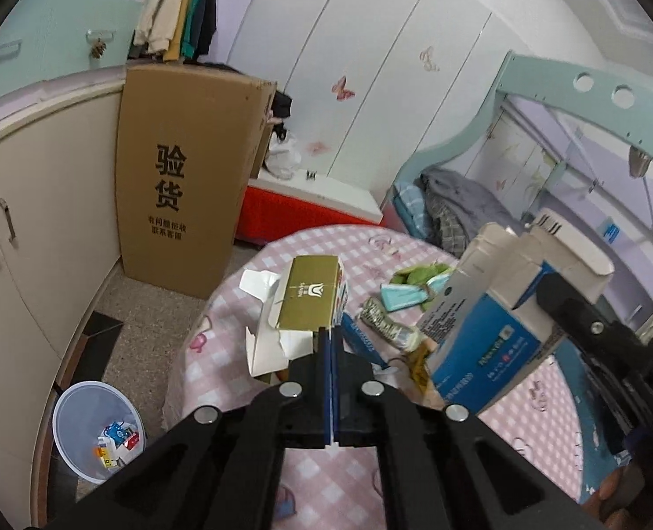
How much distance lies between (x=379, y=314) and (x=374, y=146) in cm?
133.3

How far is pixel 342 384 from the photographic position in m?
0.08

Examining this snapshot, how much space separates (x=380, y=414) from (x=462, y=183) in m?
1.51

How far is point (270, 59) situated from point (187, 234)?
939mm

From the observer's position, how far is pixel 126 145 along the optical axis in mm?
590

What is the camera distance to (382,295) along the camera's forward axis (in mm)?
276

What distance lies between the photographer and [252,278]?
0.16 metres

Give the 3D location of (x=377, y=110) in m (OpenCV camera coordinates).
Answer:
(0.266, -0.810, 1.240)

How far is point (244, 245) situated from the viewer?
1.35 metres

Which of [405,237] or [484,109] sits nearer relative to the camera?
[405,237]

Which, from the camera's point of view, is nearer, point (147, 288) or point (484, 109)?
point (147, 288)

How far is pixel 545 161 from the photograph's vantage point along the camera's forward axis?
1378 millimetres

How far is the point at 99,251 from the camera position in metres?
0.70

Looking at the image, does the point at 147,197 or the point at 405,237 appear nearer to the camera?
the point at 405,237

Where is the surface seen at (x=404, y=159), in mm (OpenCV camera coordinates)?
(447, -608, 1426)

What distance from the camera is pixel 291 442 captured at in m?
0.07

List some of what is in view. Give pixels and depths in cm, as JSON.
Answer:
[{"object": "gold carton", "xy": [311, 296], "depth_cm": 14.0}]

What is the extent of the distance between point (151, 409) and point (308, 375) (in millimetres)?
850
